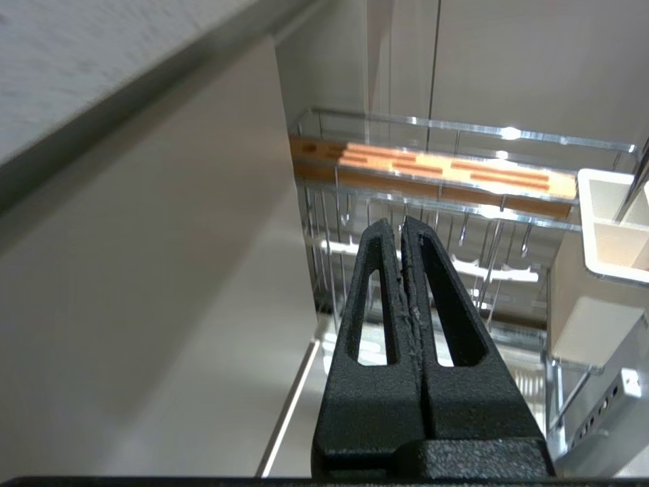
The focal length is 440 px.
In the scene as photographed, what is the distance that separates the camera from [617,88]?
0.561 metres

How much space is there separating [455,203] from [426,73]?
0.232 m

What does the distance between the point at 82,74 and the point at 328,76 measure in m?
0.494

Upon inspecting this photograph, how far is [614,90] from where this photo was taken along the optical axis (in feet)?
1.847

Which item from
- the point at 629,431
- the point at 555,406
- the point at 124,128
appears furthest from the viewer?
the point at 555,406

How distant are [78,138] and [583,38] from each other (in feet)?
1.935

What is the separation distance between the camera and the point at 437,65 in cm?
62.3

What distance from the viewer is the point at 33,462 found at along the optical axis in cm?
18.1

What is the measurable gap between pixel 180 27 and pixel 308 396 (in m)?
0.470

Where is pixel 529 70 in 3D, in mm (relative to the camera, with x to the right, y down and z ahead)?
(276, -235, 584)

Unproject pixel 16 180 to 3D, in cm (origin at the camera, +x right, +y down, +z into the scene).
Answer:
(-11.3, -2.3, 17.2)

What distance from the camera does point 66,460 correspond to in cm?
19.6

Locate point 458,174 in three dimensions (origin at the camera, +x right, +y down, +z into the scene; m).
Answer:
(0.152, -0.078, 0.496)

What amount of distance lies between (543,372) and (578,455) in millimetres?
156

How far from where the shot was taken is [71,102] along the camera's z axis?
0.472 ft

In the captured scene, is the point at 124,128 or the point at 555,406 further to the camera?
the point at 555,406

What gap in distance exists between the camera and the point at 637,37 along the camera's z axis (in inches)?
20.33

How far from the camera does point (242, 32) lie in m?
0.295

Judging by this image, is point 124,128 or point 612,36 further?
point 612,36

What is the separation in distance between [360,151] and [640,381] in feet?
1.403

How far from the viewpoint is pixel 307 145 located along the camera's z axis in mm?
563

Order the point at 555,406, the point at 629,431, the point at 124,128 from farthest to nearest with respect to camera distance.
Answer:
the point at 555,406, the point at 629,431, the point at 124,128
